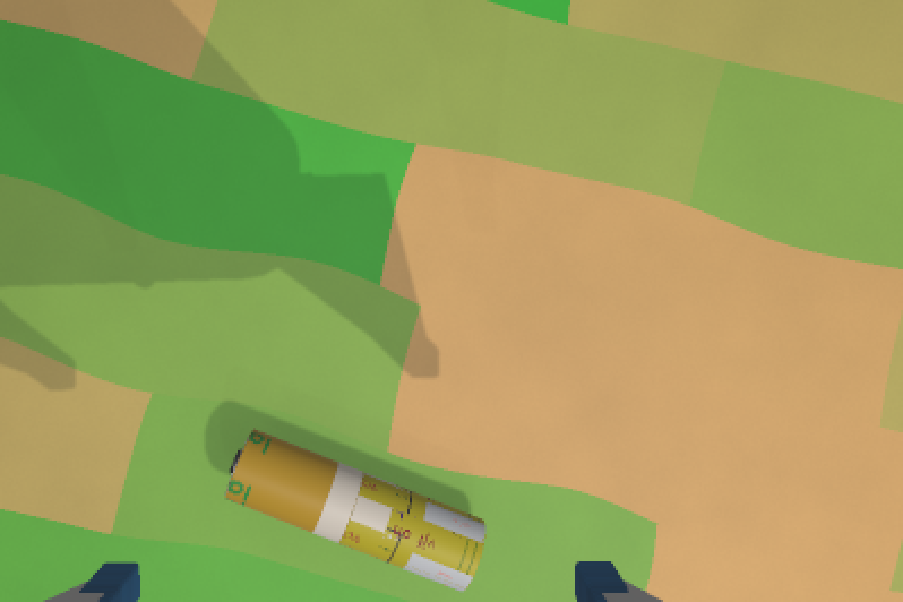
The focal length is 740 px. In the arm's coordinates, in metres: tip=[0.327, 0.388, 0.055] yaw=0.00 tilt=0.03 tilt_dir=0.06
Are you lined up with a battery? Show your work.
Battery: pixel (356, 510)
Where the gripper would land: (360, 501)
Offset right in the image: about -0.001 m
Offset up in the image: about -0.001 m
Image right, in the arm's axes = (cos(yaw), sin(yaw)) = (cos(0.00), sin(0.00)) = (1.000, 0.000)
Image up, in the arm's axes = (-sin(yaw), cos(yaw)) = (0.000, 1.000)
Move = offset right * image right + offset up * image up = -0.001 * (1.000, 0.000) + (-0.001) * (0.000, 1.000) = (-0.001, -0.001) m
New position = tip + move = (0.327, 0.388) + (-0.001, -0.001) = (0.326, 0.387) m
Length of the move = sqrt((-0.001)^2 + (-0.001)^2) = 0.001 m
Lined up (within 0.02 m)? 0.001 < 0.02, so yes
